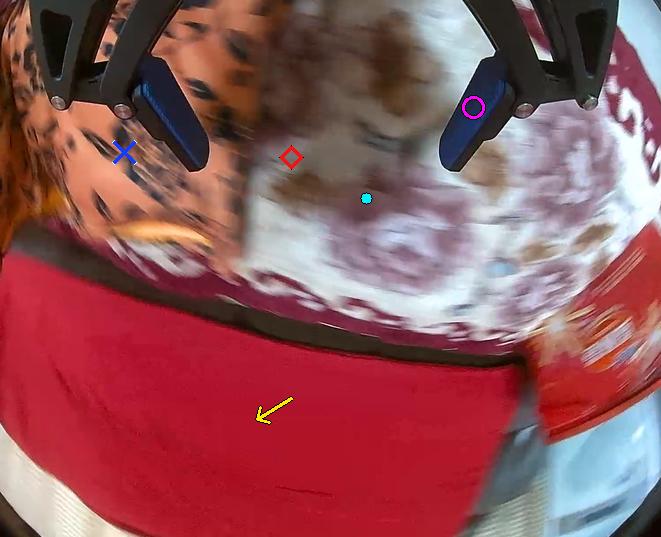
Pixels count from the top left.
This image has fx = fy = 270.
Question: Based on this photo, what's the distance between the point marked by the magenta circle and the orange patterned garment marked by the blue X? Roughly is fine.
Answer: roughly 21 cm

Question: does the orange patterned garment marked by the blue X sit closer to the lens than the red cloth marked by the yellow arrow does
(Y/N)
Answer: Y

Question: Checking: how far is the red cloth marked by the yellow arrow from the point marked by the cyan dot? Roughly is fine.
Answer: roughly 36 cm

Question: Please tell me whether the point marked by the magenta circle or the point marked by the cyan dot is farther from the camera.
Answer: the point marked by the cyan dot

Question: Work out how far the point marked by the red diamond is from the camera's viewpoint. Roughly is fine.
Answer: roughly 19 cm

